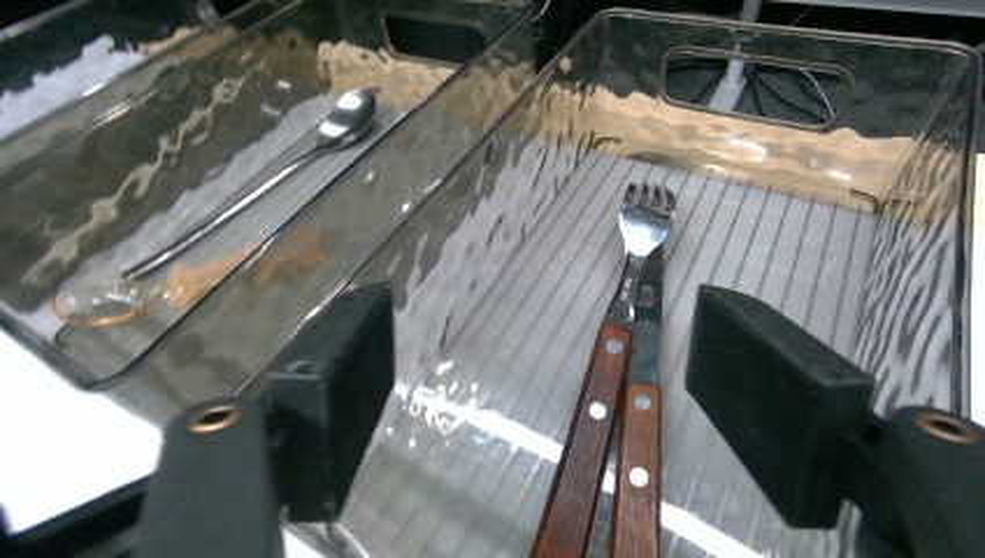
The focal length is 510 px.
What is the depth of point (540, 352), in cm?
21.5
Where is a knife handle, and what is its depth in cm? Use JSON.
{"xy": [570, 510], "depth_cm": 15.8}
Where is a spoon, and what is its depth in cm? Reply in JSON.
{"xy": [342, 126], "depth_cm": 32.3}
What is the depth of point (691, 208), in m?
0.26
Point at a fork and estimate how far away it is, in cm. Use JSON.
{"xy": [646, 210], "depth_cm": 24.7}
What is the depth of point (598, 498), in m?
0.16
